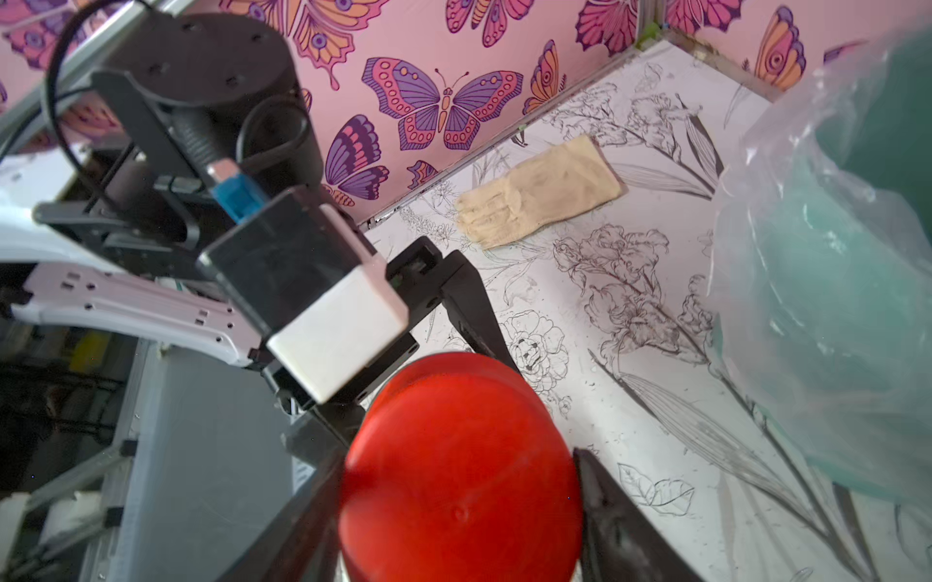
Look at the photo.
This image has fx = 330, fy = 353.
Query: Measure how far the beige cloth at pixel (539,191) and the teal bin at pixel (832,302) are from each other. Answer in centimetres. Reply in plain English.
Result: Roughly 41.0 cm in a straight line.
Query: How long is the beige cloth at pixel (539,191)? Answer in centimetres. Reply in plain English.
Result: It comes to about 25.0 cm.
